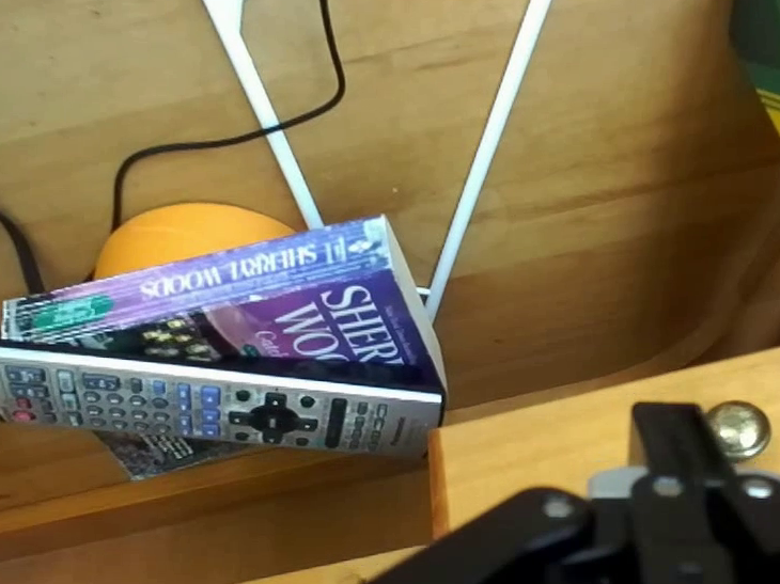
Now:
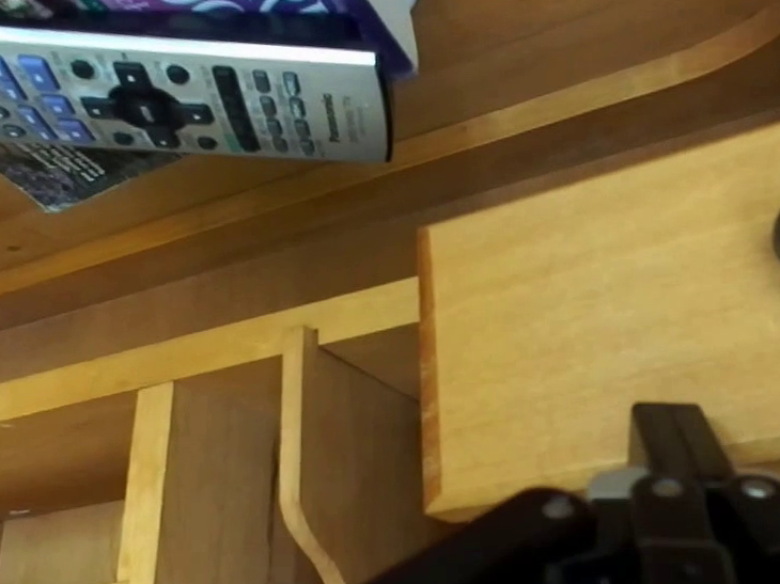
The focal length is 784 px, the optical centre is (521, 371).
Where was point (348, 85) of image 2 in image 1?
[419, 413]
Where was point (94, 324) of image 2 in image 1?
[59, 567]
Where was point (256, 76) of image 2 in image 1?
[360, 405]
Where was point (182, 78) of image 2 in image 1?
[309, 404]
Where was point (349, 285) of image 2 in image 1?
[323, 538]
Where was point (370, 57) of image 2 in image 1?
[438, 397]
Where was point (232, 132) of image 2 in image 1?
[324, 436]
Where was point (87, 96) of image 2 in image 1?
[235, 411]
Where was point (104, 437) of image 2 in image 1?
out of view
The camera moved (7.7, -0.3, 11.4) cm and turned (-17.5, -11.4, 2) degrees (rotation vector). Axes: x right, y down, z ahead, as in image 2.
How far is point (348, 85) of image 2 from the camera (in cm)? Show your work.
In image 1: (419, 413)
Lens distortion: small
With the camera's turn undone = (419, 413) rotated by (17.5, 11.4, -2) degrees = (573, 170)
Disparity in x = 573 - 348 = 225 px
Pixels from centre = 573 - 521 = 52 px
Depth = (focal length · move right - pixels from centre · move ahead) / disparity = (784 · 7.7 - 52 · 11.4) / 225 = (6036.8 - 592.8) / 225 = 5444 / 225 = 24.2 cm
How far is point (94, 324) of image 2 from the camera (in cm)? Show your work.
In image 1: (59, 567)
Lens distortion: small
With the camera's turn undone = (59, 567) rotated by (17.5, 11.4, -2) degrees = (262, 328)
Disparity in x = 262 - 94 = 168 px
Pixels from centre = 262 - 521 = -259 px
Depth = (focal length · move right - pixels from centre · move ahead) / disparity = (784 · 7.7 - (-259) · 11.4) / 168 = (6036.8 - (-2952.6)) / 168 = 8989.4 / 168 = 53.5 cm
